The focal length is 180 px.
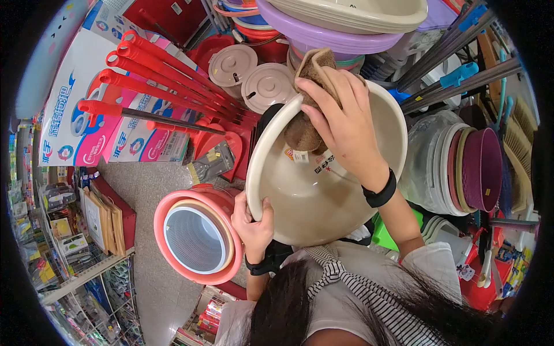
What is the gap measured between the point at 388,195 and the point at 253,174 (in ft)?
0.644

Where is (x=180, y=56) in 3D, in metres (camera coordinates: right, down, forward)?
(-0.311, -0.375, 0.430)

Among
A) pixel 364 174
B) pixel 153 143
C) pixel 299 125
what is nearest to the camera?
pixel 364 174

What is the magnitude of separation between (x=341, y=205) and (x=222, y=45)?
3.175 ft

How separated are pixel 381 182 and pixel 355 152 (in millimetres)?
65

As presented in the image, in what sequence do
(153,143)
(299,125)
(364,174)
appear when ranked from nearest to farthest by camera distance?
(364,174), (299,125), (153,143)

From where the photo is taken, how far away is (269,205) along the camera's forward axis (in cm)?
28.4

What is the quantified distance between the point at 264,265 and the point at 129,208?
1.232m

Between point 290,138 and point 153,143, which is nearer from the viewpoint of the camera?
point 290,138

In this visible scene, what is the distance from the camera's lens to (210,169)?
877 mm

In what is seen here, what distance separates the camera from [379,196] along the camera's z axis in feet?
0.722

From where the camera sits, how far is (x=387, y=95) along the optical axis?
225 millimetres

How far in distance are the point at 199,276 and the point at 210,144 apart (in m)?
0.630

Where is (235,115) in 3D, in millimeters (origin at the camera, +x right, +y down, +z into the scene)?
(-195, -269, 823)

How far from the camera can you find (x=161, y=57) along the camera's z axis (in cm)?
25.4

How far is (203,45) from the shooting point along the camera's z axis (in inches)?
29.36

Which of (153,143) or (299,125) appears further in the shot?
(153,143)

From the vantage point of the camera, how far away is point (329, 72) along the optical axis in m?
0.165

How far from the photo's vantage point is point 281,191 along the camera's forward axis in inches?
16.40

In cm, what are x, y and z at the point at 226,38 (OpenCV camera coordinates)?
(-26.9, -73.1, 74.6)

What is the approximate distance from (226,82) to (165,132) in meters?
0.334

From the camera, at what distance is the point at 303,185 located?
427mm

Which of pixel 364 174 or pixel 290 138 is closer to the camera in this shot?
pixel 364 174
